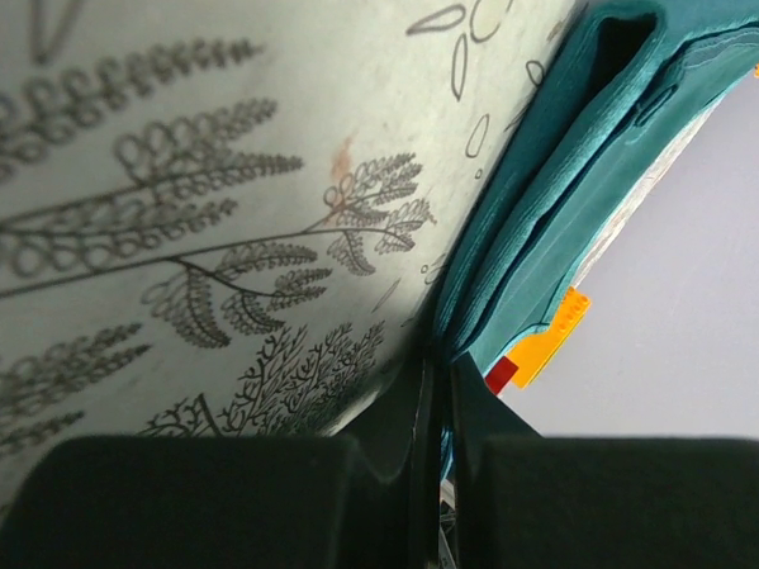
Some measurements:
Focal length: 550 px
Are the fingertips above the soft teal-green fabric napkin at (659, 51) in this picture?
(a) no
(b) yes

a

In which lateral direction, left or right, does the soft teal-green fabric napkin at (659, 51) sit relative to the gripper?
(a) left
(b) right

b

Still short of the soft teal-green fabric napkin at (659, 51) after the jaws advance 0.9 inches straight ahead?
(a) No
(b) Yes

a

